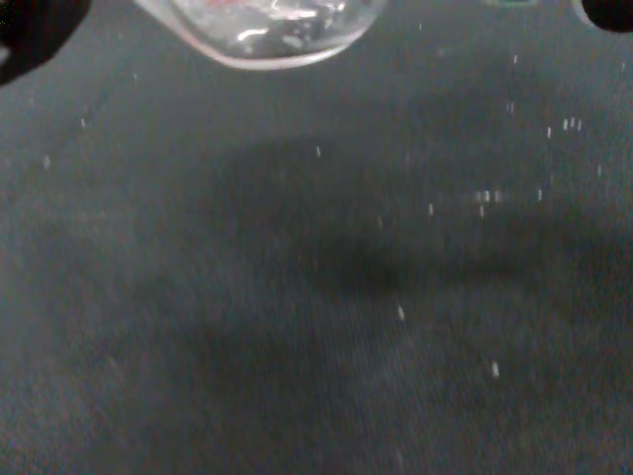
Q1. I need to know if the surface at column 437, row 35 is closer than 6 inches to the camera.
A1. no

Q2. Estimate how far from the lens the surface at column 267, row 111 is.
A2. approximately 9.2 inches

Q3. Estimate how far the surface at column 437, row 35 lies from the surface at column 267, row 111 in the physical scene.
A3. approximately 3.4 inches

